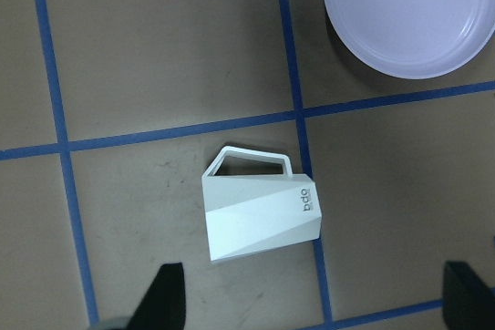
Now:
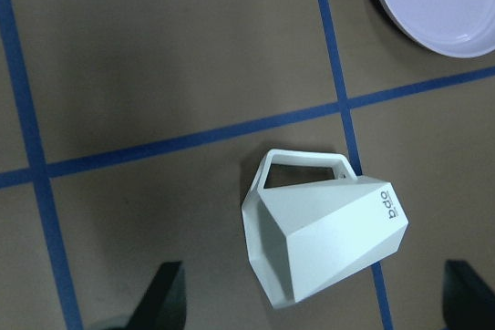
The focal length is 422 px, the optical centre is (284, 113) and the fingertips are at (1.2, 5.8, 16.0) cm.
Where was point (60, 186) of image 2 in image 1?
[77, 158]
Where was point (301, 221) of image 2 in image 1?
[222, 203]
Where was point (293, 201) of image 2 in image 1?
[224, 187]
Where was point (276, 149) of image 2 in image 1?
[229, 146]
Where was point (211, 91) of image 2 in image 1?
[186, 97]
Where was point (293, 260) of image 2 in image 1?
[210, 230]
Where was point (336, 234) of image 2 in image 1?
[252, 216]
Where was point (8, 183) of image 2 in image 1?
[44, 152]
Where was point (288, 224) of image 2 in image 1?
[211, 204]
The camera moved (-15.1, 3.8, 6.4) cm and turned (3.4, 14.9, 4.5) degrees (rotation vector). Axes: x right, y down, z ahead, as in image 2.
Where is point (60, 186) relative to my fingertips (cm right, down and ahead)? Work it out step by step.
Match in image 1: (77, 158)
Lens distortion: small
Corrected for the turn = (77, 158) rotated by (-3.4, -14.9, -4.5) degrees = (-80, 219)
Disparity in x = -80 - 60 = -140 px
Pixels from centre = -80 - 284 = -364 px
Depth = (focal length * move right - pixels from centre * move ahead) / disparity = (422 * (-15.1) - (-364) * 6.4) / (-140) = (-6372.2 - (-2329.6)) / (-140) = -4042.6 / (-140) = 28.9 cm
Right of the camera = (x - centre x) * depth / focal length = (60 - 284) * 28.9 / 422 = -15.3 cm
Down from the camera = (y - centre y) * depth / focal length = (186 - 113) * 28.9 / 422 = 5.0 cm
Offset = (right, down, depth) - fingertips = (-15.3, 5.0, 28.9) - (1.2, 5.8, 16.0) = (-16.5, -0.8, 12.9) cm
Between the fingers? no
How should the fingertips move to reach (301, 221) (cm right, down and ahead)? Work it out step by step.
Match in image 1: (222, 203)
Lens distortion: small
Corrected for the turn = (222, 203) rotated by (-3.4, -14.9, -4.5) degrees = (110, 247)
Disparity in x = 110 - 301 = -191 px
Pixels from centre = 110 - 284 = -174 px
Depth = (focal length * move right - pixels from centre * move ahead) / disparity = (422 * (-15.1) - (-174) * 6.4) / (-191) = (-6372.2 - (-1113.6)) / (-191) = -5258.6 / (-191) = 27.5 cm
Right of the camera = (x - centre x) * depth / focal length = (301 - 284) * 27.5 / 422 = 1.1 cm
Down from the camera = (y - centre y) * depth / focal length = (221 - 113) * 27.5 / 422 = 7.0 cm
Offset = (right, down, depth) - fingertips = (1.1, 7.0, 27.5) - (1.2, 5.8, 16.0) = (-0.1, 1.2, 11.5) cm
Between the fingers? no
